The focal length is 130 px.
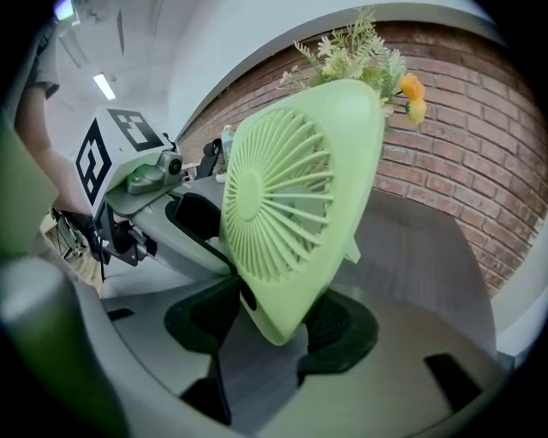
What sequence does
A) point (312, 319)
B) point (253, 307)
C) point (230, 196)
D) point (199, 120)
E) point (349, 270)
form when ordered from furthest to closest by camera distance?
point (199, 120)
point (349, 270)
point (230, 196)
point (253, 307)
point (312, 319)

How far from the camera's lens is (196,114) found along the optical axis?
4.090 ft

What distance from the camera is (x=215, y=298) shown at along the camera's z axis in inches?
2.43

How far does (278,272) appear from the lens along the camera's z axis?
0.080 metres

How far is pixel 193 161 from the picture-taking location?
225.9cm

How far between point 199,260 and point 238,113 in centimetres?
113.4

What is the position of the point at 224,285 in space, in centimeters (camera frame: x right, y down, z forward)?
(-3.1, 4.6, 7.7)

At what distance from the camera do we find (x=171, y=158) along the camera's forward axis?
0.105 m

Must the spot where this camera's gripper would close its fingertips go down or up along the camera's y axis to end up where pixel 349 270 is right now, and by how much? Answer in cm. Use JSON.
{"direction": "down", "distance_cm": 2.6}

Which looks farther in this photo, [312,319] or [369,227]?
[369,227]

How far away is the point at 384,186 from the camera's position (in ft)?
1.322

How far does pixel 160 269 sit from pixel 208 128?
169.1cm

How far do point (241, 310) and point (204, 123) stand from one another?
75.84 inches

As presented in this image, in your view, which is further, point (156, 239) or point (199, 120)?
point (199, 120)

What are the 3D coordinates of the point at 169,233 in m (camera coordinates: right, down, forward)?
(-0.078, 0.014, 0.083)

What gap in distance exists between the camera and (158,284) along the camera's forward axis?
0.150 m

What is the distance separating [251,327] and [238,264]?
81 mm

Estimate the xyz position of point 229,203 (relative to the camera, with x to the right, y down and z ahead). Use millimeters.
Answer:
(-40, -12, 118)

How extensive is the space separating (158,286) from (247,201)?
203mm

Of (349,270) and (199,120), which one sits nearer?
(349,270)

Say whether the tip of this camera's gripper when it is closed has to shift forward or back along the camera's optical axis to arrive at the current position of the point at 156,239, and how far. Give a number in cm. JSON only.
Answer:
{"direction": "back", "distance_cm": 3.0}

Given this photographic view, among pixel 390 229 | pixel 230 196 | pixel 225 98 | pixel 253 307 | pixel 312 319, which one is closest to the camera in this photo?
pixel 312 319

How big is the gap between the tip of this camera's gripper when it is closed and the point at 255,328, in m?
0.068

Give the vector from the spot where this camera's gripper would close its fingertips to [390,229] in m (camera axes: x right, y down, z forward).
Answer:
(0.265, -0.022, 0.118)

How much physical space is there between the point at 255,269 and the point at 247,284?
17 millimetres

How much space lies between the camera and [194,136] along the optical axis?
1744 millimetres

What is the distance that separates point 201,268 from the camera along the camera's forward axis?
0.293 feet
